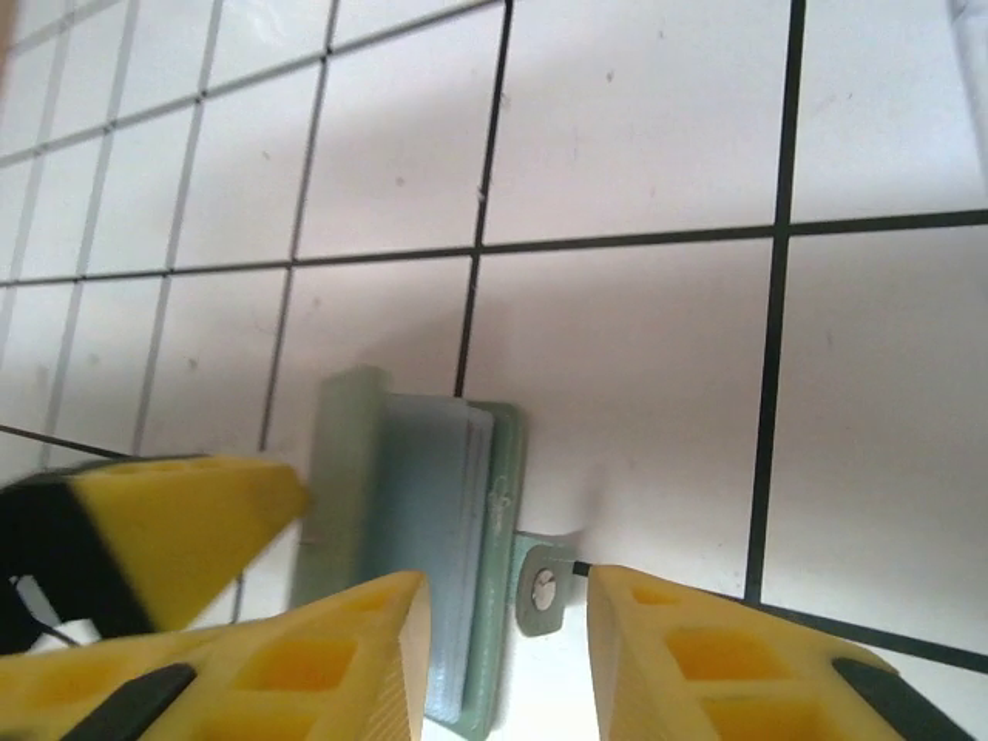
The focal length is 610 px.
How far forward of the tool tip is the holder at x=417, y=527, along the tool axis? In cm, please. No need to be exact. 8
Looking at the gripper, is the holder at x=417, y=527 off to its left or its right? left
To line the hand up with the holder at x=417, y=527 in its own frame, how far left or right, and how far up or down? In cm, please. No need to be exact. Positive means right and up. [-3, -6]
